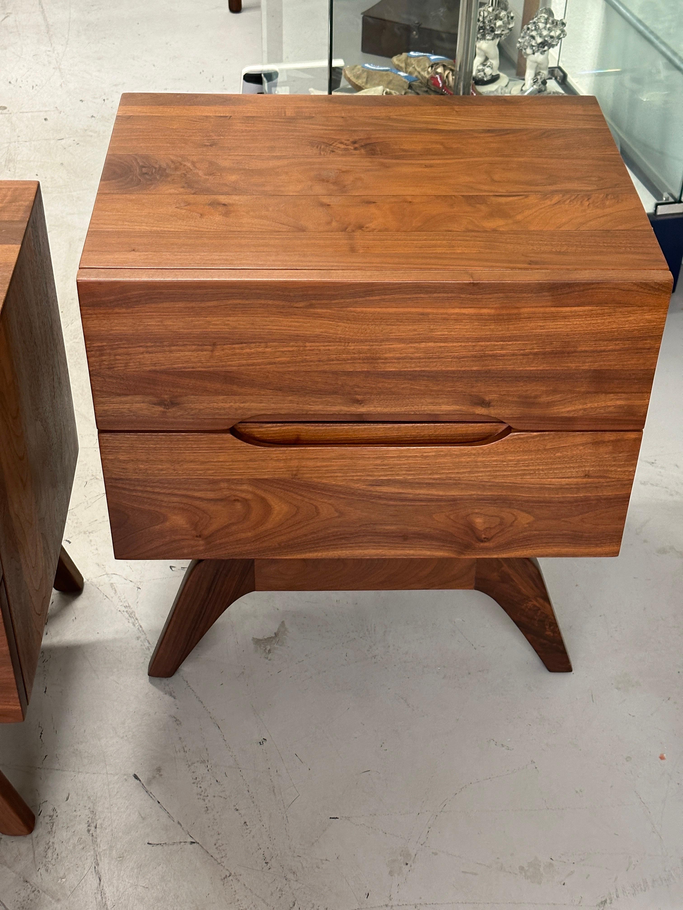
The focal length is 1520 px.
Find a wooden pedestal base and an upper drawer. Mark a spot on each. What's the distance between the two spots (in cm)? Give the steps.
Wooden pedestal base: at (360, 573), depth ≈ 173.4 cm
Upper drawer: at (370, 351), depth ≈ 144.5 cm
Gap across the image ≈ 23.4 cm
Depth gap = 173.4 - 144.5 = 28.9 cm
Total distance = √(gap across the image² + depth gap²) = √(23.4² + 28.9²) = 37.2 cm
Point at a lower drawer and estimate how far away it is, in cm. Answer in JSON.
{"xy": [365, 496], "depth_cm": 154.7}
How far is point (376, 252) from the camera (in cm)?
143.6
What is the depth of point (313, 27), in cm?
242.0
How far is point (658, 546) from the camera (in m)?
1.97
